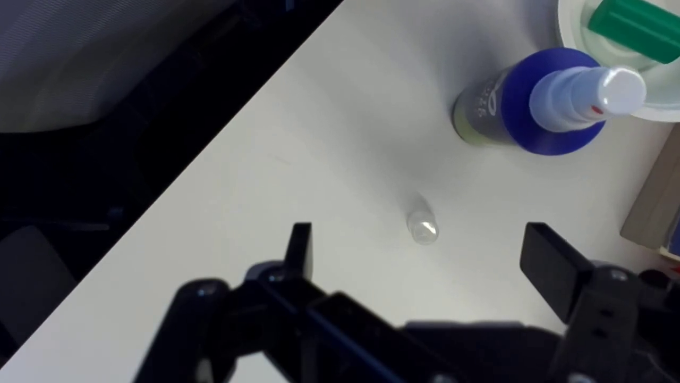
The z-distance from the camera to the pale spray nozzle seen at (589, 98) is 14.4 centimetres.
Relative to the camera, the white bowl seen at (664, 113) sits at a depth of 25.7 centimetres.
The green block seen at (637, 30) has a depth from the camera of 28.0 centimetres.
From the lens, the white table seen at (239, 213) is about 35.2 centimetres away.
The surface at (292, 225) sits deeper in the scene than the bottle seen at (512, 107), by 16.1 centimetres.
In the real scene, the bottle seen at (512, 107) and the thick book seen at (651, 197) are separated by 20.7 centimetres, point to point.
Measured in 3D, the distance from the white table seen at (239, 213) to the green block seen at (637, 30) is 34.1 centimetres.
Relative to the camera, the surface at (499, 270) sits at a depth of 34.2 centimetres.
